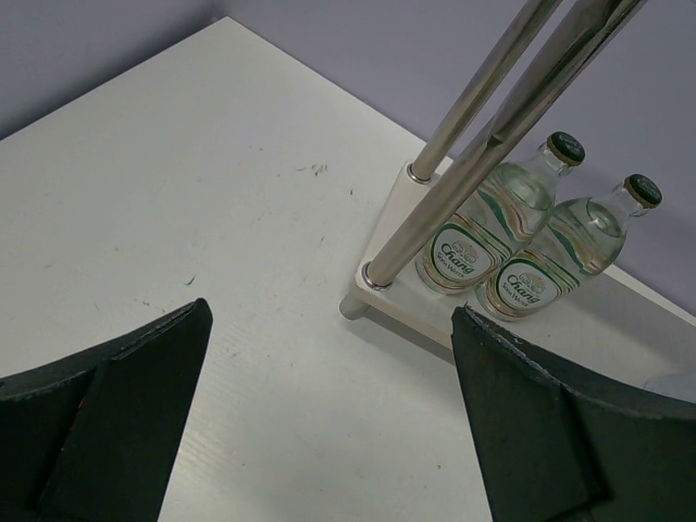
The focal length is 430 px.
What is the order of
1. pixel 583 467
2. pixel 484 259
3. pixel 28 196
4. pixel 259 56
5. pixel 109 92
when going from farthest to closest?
pixel 259 56 → pixel 109 92 → pixel 28 196 → pixel 484 259 → pixel 583 467

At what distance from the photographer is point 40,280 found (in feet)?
1.104

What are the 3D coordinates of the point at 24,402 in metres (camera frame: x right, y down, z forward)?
(-0.049, 0.021, 0.065)

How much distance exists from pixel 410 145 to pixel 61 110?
1.384 feet

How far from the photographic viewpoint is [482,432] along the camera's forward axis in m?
0.117

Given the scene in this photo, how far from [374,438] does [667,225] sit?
500 millimetres

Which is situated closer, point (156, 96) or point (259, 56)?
point (156, 96)

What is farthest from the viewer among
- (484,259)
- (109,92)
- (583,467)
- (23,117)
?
(109,92)

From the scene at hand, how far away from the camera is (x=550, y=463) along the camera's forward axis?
0.258 ft

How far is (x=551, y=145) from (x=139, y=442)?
289mm

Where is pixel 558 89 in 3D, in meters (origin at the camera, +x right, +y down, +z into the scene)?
(0.108, -0.089, 0.214)

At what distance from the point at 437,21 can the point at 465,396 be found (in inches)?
20.09

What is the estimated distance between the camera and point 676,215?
1.819 feet

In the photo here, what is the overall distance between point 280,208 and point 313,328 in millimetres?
142

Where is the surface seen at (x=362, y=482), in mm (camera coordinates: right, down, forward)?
(13, 178, 345)

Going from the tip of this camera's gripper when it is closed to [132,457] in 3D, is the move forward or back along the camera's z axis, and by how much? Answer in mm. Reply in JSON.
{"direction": "back", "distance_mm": 52}

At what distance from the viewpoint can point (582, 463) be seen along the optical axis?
68 mm

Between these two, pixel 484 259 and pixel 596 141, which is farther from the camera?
pixel 596 141

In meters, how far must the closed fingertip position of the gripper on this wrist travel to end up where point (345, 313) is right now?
0.270

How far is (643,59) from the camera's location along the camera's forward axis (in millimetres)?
461

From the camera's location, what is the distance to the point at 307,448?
343mm

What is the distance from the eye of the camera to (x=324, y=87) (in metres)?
0.606

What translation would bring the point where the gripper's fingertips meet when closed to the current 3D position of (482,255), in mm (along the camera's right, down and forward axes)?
(115, -25, 192)

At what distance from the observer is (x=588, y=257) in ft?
1.070

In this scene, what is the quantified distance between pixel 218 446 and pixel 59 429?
0.906 ft

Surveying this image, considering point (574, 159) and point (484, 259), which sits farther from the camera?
point (484, 259)

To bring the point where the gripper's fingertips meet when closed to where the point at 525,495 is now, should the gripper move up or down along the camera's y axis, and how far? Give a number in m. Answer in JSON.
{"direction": "down", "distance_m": 0.031}
